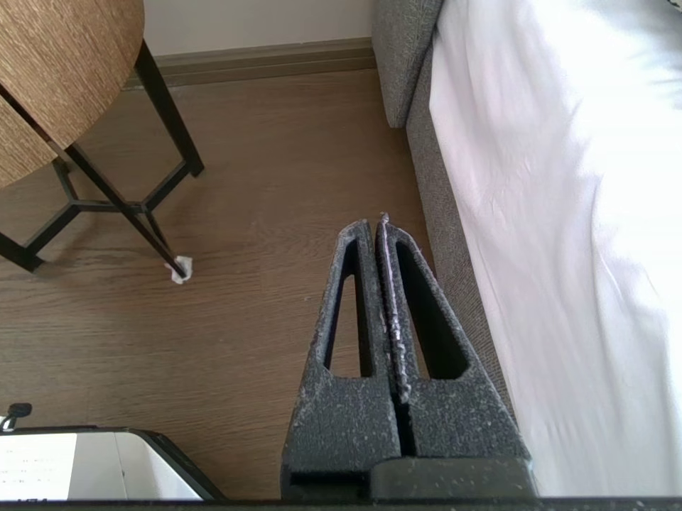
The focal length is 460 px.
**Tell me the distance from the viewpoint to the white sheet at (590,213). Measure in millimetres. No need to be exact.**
About 323 mm from the camera.

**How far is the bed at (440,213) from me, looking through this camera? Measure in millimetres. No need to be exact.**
About 683 mm.

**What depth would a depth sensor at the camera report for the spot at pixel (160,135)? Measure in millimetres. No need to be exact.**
Roughly 1006 mm from the viewpoint.

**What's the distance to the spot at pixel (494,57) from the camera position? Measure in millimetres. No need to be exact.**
The depth is 431 mm.

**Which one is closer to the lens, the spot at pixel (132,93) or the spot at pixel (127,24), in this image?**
Looks like the spot at pixel (127,24).

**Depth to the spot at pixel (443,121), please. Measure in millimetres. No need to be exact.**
The depth is 577 mm.

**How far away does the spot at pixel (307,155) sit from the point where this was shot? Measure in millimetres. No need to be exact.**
About 986 mm from the camera.

